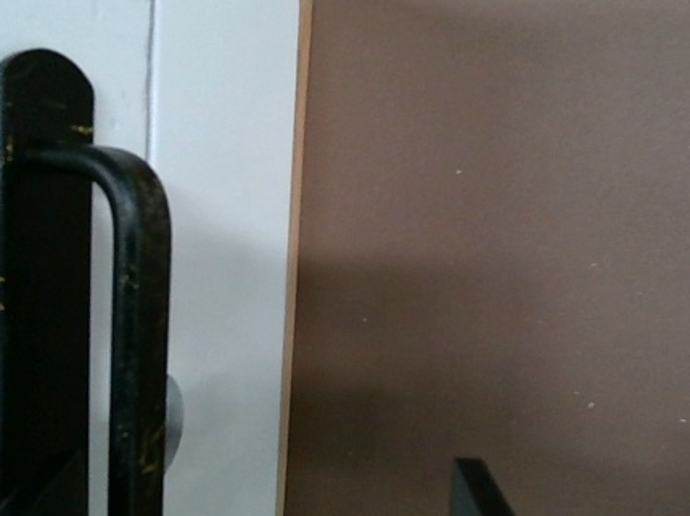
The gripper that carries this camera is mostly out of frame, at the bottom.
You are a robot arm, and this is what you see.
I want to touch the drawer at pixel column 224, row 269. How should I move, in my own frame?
Left 2.1 cm / up 5.2 cm / forward 7.4 cm.
